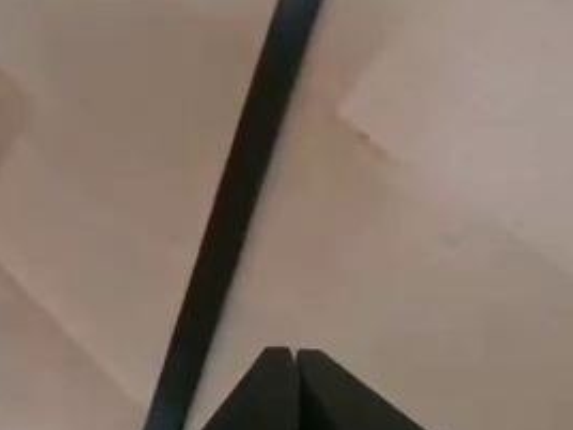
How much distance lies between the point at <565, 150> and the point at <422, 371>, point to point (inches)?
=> 2.3 inches
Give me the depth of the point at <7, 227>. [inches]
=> 8.6 inches
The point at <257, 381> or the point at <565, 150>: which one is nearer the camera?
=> the point at <257, 381>
